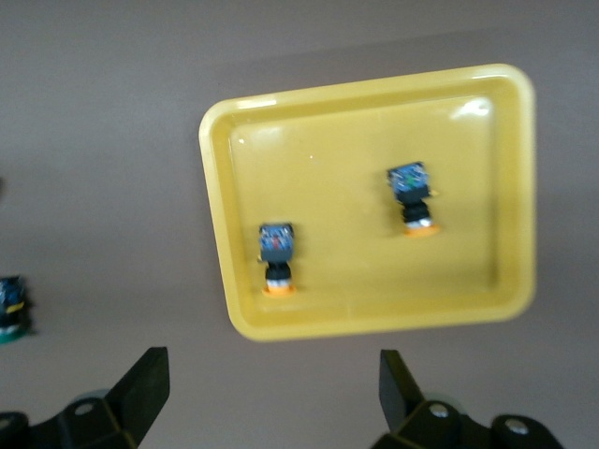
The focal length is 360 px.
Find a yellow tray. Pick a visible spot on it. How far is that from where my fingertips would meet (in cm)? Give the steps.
Where the fingertips would meet: at (278, 357), depth ≈ 16.4 cm
Yellow tray: at (356, 122), depth ≈ 38.8 cm
Ahead = object depth - fingertip depth = 38.8 - 16.4 = 22.4 cm
Right of the fingertips ≈ 6.9 cm
Down from the fingertips ≈ -17.1 cm
Total distance = sqrt(ahead^2 + right^2 + down^2) = sqrt(22.4^2 + 6.9^2 + (-17.1)^2) = 29.0 cm
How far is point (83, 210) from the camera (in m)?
0.42
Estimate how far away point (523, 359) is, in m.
0.42
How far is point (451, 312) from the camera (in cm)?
39.8
